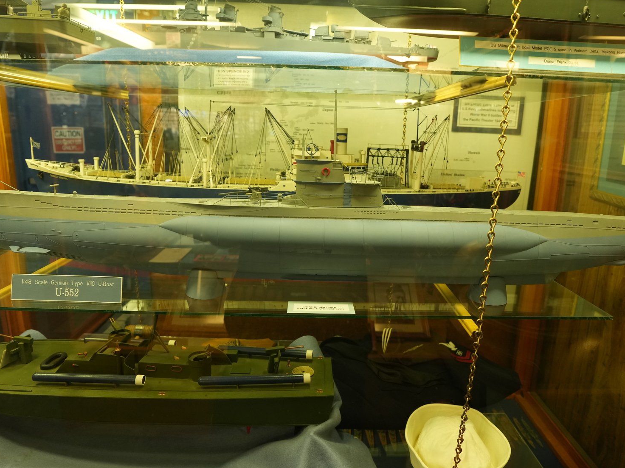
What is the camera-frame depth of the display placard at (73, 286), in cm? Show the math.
Edges: (11, 286), (121, 290)
Actual size parallel to the image plane ~ 18.8 cm
Apparent size = sqrt((121 - 11)**2 + (290 - 286)**2) = 110 px
Focal length ~ 410 px
Depth = focal length * actual size / apparent size = 410 * 18.8 / 110 = 70.1 cm
